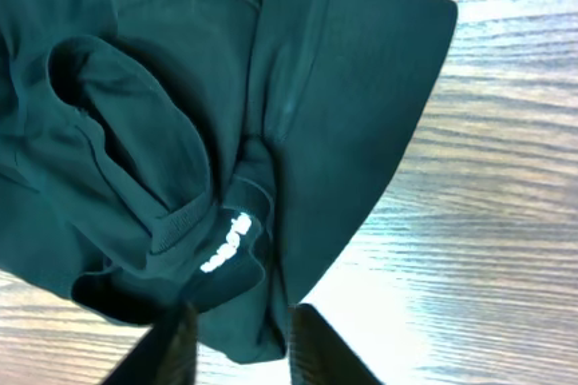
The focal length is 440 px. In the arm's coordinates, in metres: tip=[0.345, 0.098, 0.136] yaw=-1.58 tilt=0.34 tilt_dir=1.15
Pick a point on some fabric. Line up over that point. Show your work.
Fabric: at (118, 108)
Where the gripper would land: (325, 164)
Error right in the picture ≈ -0.102 m
Error up in the picture ≈ 0.025 m
Picture right, in the arm's axes = (cos(yaw), sin(yaw)) = (cos(-1.58), sin(-1.58)) = (-0.009, -1.000)
Picture up, in the arm's axes = (-sin(yaw), cos(yaw)) = (1.000, -0.009)
Move = error right × picture right + error up × picture up = -0.102 × (-0.009, -1.000) + 0.025 × (1.000, -0.009) = (0.026, 0.102) m
New position = tip + move = (0.345, 0.098) + (0.026, 0.102) = (0.371, 0.200) m
Distance to move = √(0.026² + 0.102²) = 0.105 m
Lined up to begin with (within 0.02 m)? 0.105 ≥ 0.02, so no
